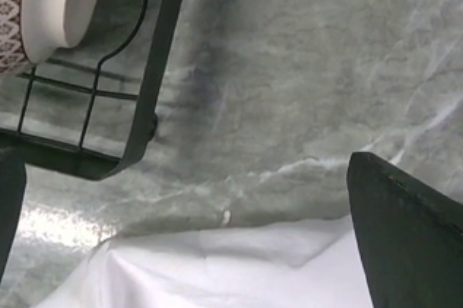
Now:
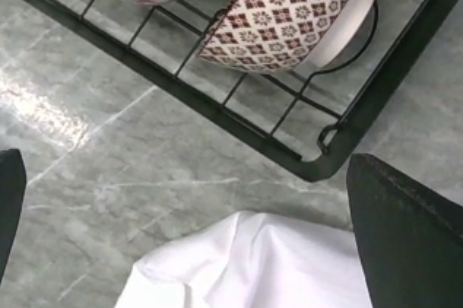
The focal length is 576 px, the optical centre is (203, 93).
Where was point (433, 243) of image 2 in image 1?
on the gripper
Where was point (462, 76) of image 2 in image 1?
[279, 7]
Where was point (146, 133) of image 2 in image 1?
out of view
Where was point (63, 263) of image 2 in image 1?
out of view
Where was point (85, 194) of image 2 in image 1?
out of view
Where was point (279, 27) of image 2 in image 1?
out of view
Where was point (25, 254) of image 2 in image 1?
out of view
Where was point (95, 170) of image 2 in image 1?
out of view
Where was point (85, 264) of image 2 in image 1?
out of view
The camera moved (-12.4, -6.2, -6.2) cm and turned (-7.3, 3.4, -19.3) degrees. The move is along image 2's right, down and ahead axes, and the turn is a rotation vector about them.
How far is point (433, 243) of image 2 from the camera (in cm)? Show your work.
Match in image 1: it moves with the camera, so can't triangulate
Depth ≈ 9.3 cm
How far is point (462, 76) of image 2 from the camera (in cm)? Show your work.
Match in image 1: (279, 7)
Lens distortion: small
Corrected for the turn = (279, 7) rotated by (7.3, -3.4, 19.3) degrees = (283, -42)
Shift in x = 283 − 462 = -179 px
Pixels from centre = 283 − 203 = 80 px
Depth = (focal length × move right − pixels from centre × move ahead) ÷ shift = (576 × (-12.4) − 80 × (-6.2)) ÷ (-179) = (-7142.4 − (-496)) ÷ (-179) = -6646.4 ÷ (-179) = 37.1 cm
